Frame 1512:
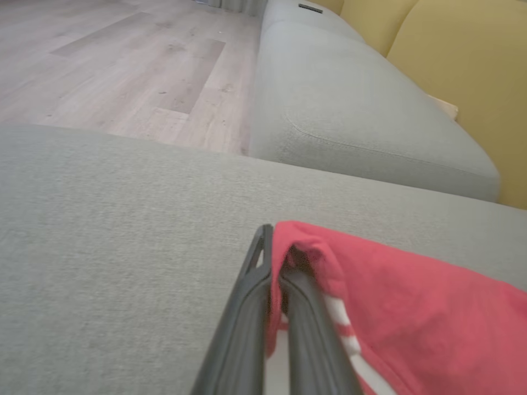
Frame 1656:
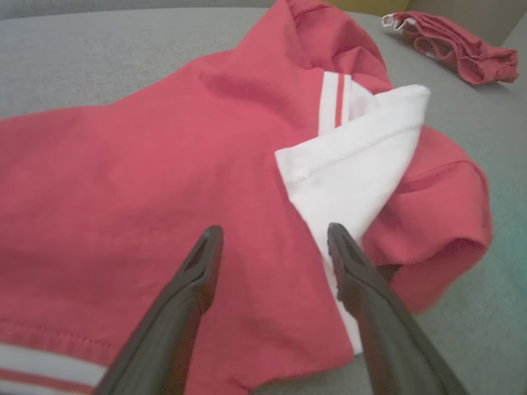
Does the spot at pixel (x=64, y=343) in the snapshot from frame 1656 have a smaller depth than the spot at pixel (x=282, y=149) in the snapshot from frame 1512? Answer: yes
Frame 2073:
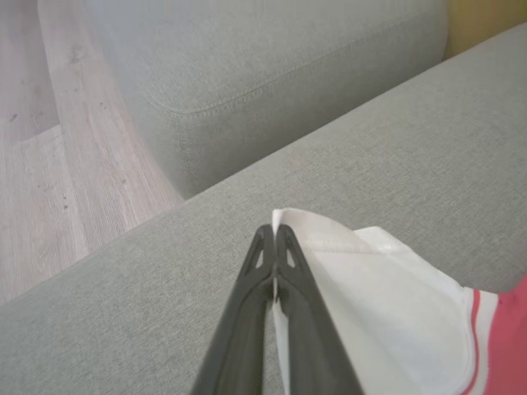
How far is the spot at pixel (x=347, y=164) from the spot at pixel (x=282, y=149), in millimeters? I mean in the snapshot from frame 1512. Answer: roughly 128mm
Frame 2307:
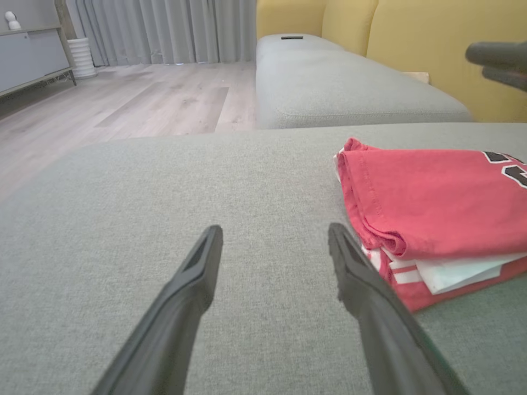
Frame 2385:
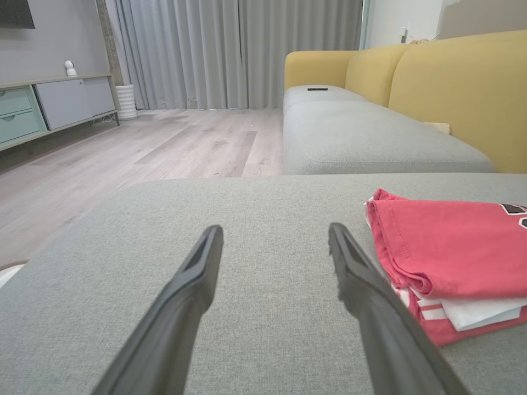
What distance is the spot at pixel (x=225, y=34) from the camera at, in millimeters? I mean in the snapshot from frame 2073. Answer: roughly 382mm
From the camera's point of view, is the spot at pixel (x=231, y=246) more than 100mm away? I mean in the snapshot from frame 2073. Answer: yes
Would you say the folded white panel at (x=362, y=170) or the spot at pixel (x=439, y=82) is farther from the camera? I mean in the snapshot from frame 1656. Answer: the spot at pixel (x=439, y=82)
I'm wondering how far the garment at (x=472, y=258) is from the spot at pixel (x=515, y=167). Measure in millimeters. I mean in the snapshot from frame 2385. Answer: roughly 677mm
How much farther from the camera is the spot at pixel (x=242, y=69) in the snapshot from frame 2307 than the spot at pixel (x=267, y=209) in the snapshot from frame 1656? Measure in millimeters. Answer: 2938mm
